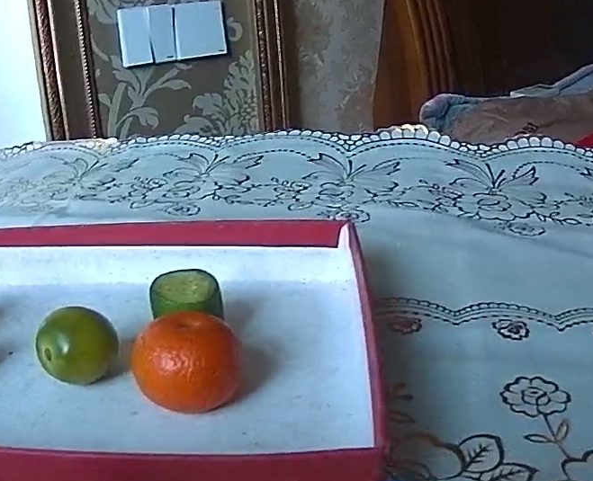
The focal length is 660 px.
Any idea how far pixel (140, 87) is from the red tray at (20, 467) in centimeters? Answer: 86.7
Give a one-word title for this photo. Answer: Produce
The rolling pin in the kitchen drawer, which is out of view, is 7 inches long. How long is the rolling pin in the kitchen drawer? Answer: 7 inches
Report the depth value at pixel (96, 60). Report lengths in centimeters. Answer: 93.1
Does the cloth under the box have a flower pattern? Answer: Yes, it does.
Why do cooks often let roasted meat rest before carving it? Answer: Resting helps the meat hold on to its juices when it is cut.
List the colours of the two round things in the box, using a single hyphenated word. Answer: Green-orange
